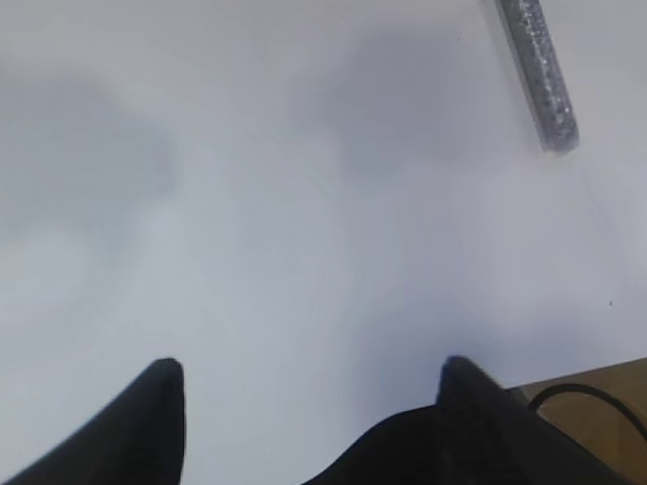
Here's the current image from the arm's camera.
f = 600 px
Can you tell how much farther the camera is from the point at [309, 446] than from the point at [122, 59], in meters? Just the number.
0.04

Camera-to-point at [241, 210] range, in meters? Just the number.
0.26

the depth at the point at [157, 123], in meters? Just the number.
0.24

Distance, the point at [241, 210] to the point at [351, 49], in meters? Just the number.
0.08

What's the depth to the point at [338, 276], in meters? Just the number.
0.27

